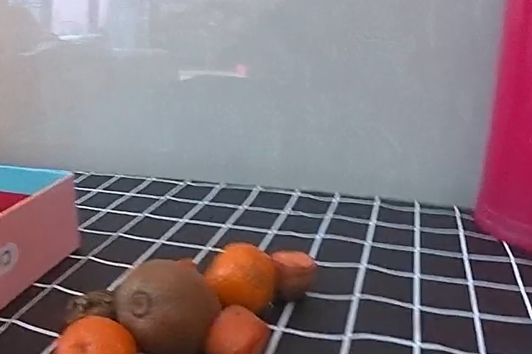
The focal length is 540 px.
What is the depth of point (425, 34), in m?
0.48
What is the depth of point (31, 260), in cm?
29.8
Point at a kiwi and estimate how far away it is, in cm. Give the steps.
Position in the image: (166, 304)
Edges: (139, 345), (198, 271)
Apparent size = sqrt((198 - 139)**2 + (345 - 271)**2) = 95 px
Physical size ~ 4.3 cm
Depth = focal length * physical size / apparent size = 540 * 4.3 / 95 = 24.4 cm
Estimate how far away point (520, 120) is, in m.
0.41
